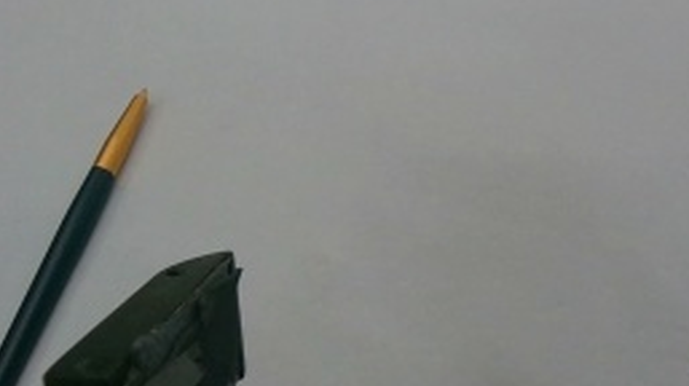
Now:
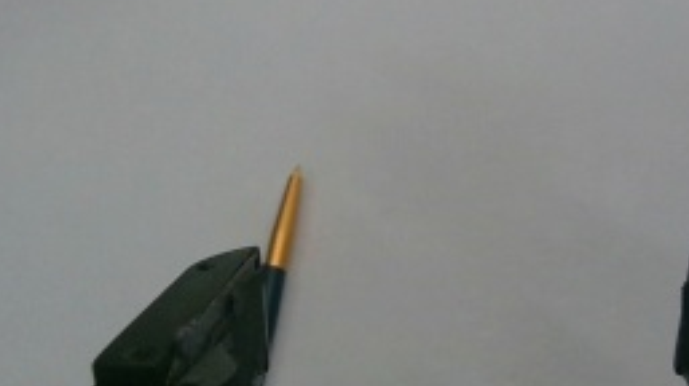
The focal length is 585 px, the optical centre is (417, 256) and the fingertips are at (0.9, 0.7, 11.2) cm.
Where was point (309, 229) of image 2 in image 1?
[148, 142]
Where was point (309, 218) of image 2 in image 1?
[150, 133]
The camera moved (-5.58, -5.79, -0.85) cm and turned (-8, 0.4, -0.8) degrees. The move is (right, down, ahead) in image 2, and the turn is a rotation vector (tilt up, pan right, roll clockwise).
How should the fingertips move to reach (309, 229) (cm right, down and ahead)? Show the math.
Match in image 1: (148, 142)
Lens distortion: small
With the camera's turn undone = (148, 142) rotated by (8, -0.4, 0.8) degrees = (135, 50)
Disparity in y = 50 − 229 = -179 px
Pixels from centre = 50 − 256 = -206 px
Depth = (focal length × move down − pixels from centre × move ahead) ÷ disparity = (585 × (-5.79) − (-206) × (-0.85)) ÷ (-179) = (-3387.15 − 175.1) ÷ (-179) = -3562.25 ÷ (-179) = 19.9 cm
Right of the camera = (x − centre x) × depth ÷ focal length = (309 − 417) × 19.9 ÷ 585 = -3.7 cm
Down from the camera = (y − centre y) × depth ÷ focal length = (229 − 256) × 19.9 ÷ 585 = -0.9 cm
From the fingertips = (right, down, depth) − fingertips = (-3.7, -0.9, 19.9) − (0.9, 0.7, 11.2) = (-4.6, -1.6, 8.7) cm
Would the fingertips close on that exact spot? no
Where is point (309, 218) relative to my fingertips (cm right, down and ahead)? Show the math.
Match in image 1: (150, 133)
Lens distortion: small
With the camera's turn undone = (150, 133) rotated by (8, -0.4, 0.8) degrees = (136, 40)
Disparity in y = 40 − 218 = -178 px
Pixels from centre = 40 − 256 = -216 px
Depth = (focal length × move down − pixels from centre × move ahead) ÷ disparity = (585 × (-5.79) − (-216) × (-0.85)) ÷ (-178) = (-3387.15 − 183.6) ÷ (-178) = -3570.75 ÷ (-178) = 20.1 cm
Right of the camera = (x − centre x) × depth ÷ focal length = (309 − 417) × 20.1 ÷ 585 = -3.7 cm
Down from the camera = (y − centre y) × depth ÷ focal length = (218 − 256) × 20.1 ÷ 585 = -1.3 cm
From the fingertips = (right, down, depth) − fingertips = (-3.7, -1.3, 20.1) − (0.9, 0.7, 11.2) = (-4.6, -2.0, 8.9) cm
Would the fingertips close on that exact spot? no
